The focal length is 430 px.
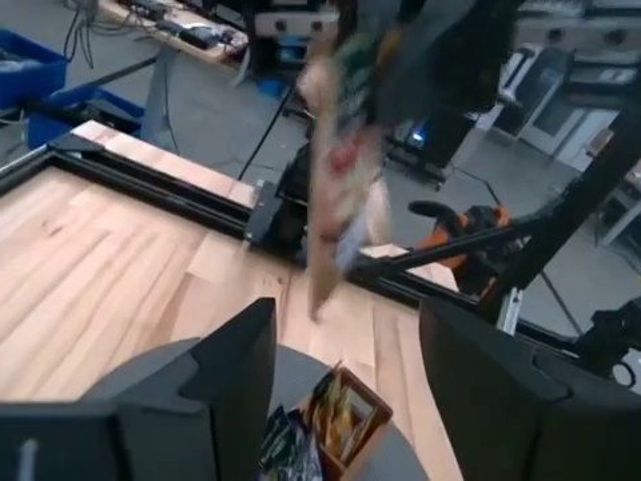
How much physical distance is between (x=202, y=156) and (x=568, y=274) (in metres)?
3.078

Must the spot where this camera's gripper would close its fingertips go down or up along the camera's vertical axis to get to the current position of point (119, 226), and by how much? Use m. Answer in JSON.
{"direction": "up", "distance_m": 0.039}

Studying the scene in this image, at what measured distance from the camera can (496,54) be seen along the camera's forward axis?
17.1 centimetres

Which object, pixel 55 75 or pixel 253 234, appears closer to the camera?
pixel 253 234

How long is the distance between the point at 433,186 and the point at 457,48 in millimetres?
3950

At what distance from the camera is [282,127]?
379.0 centimetres

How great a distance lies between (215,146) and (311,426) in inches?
109.99

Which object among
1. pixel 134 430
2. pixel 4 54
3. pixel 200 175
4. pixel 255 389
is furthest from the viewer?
pixel 4 54

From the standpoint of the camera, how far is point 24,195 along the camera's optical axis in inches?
21.93

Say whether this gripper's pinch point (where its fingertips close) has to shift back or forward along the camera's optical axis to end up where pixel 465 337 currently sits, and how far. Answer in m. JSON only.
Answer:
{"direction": "back", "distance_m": 0.028}

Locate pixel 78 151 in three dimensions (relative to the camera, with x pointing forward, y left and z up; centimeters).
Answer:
(65.7, 37.5, 13.7)

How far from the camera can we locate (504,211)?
2312mm

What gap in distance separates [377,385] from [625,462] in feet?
1.744

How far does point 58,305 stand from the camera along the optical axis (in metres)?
0.448

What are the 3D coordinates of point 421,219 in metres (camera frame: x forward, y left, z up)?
(3.257, -0.751, 0.154)

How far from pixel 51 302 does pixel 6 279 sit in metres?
0.053

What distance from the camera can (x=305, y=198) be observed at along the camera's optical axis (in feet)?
2.073

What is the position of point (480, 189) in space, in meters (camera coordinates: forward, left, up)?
(4.120, -1.505, 0.485)

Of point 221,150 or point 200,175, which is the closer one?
point 200,175

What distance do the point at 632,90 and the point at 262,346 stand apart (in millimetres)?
188

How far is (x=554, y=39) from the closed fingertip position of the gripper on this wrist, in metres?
0.147

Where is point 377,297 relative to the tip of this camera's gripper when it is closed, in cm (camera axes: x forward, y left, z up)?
(60.4, -8.5, -7.3)

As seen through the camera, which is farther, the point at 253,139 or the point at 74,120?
the point at 253,139

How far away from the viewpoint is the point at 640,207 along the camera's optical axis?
4.621 m

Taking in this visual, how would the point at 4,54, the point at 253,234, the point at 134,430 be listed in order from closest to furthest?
1. the point at 134,430
2. the point at 253,234
3. the point at 4,54

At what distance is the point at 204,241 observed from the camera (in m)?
0.641

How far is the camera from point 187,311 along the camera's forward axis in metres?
0.516
